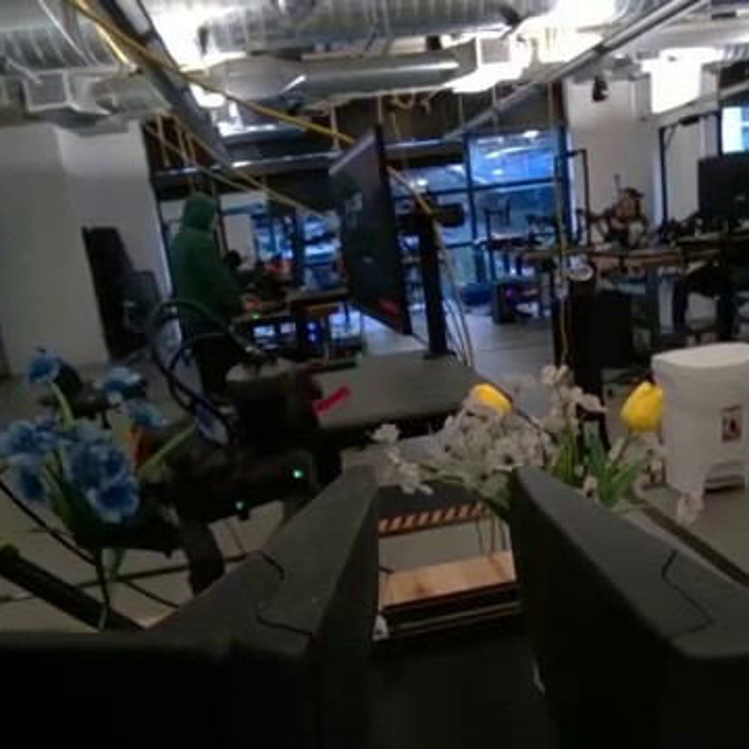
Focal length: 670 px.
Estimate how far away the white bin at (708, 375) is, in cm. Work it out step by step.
Real size ~ 61.3 cm
Opposite edges: (705, 345), (722, 485)
Size in pixels = sqrt((722 - 705)**2 + (485 - 345)**2) = 141 px
Distance from the camera = focal length * real size / size in pixels = 670 * 61.3 / 141 = 291.3 cm
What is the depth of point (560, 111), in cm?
562.7
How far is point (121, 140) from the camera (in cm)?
543.5
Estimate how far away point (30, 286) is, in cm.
542.2
